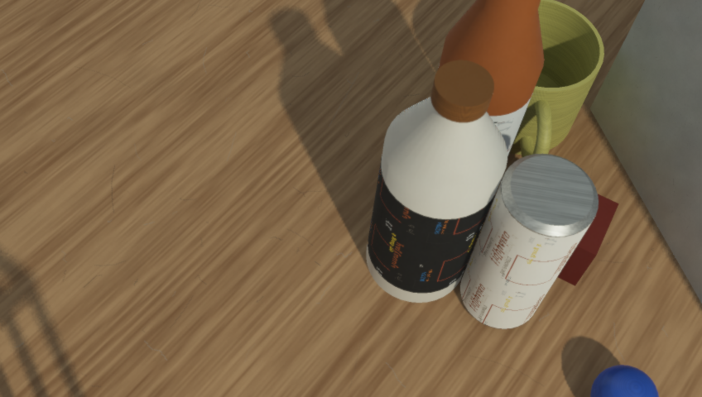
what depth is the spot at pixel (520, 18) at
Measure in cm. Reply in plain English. Roughly 42.8 cm.
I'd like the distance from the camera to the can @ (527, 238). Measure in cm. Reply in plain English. About 42.7 cm.
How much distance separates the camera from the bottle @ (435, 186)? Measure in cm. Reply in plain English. 42.2 cm, roughly.
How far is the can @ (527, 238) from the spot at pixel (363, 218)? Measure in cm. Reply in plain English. Looks like 16.5 cm.
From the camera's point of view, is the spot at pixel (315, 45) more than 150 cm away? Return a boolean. false
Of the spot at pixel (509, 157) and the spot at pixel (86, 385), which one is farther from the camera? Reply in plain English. My answer is the spot at pixel (509, 157).
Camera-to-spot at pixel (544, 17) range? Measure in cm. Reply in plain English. About 60.1 cm.
